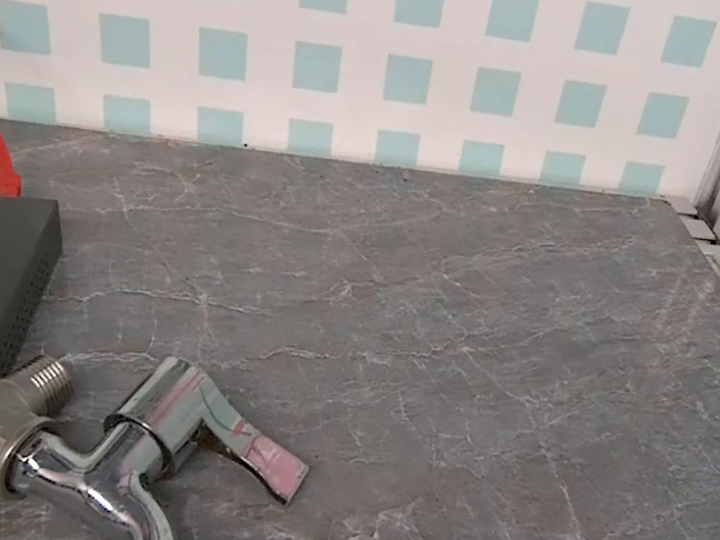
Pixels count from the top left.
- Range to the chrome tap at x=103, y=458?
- about 0.254 m
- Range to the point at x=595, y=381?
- about 0.349 m
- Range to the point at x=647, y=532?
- about 0.281 m
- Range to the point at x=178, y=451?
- about 0.268 m
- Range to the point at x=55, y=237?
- about 0.359 m
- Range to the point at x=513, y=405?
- about 0.329 m
